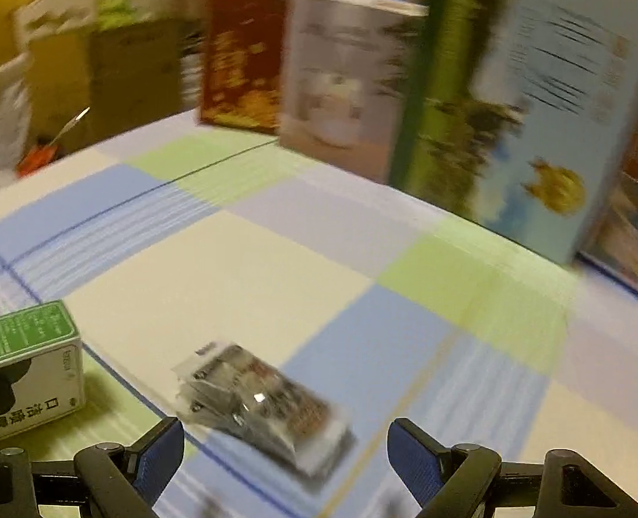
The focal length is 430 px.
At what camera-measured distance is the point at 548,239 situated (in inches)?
15.14

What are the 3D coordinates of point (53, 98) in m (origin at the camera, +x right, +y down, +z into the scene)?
(-0.676, -0.451, 0.944)

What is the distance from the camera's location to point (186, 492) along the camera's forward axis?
17.6 centimetres

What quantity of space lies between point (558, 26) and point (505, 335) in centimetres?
26.0

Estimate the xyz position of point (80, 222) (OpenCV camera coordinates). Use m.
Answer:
(-0.202, -0.037, 0.336)

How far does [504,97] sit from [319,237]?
0.209 m

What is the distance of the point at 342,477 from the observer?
19.6 cm

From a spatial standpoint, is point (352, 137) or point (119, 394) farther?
point (352, 137)

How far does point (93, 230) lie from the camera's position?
330 mm

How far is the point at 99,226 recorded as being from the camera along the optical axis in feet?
1.099

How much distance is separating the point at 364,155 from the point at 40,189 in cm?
33.4

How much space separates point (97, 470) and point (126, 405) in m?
0.153

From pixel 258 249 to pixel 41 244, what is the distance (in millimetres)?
182

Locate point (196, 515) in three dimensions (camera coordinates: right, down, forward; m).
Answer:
(-0.055, 0.115, 0.168)

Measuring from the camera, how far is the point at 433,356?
270 millimetres

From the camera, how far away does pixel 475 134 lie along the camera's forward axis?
379 mm

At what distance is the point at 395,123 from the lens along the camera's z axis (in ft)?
1.359

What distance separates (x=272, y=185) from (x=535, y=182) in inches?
9.82

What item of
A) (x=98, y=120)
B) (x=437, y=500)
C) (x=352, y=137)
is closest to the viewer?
(x=437, y=500)

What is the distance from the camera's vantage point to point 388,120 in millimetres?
417

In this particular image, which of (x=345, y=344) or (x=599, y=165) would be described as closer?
(x=345, y=344)

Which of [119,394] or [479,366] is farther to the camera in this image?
[479,366]

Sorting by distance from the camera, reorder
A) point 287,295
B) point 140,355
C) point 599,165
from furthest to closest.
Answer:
point 599,165, point 287,295, point 140,355
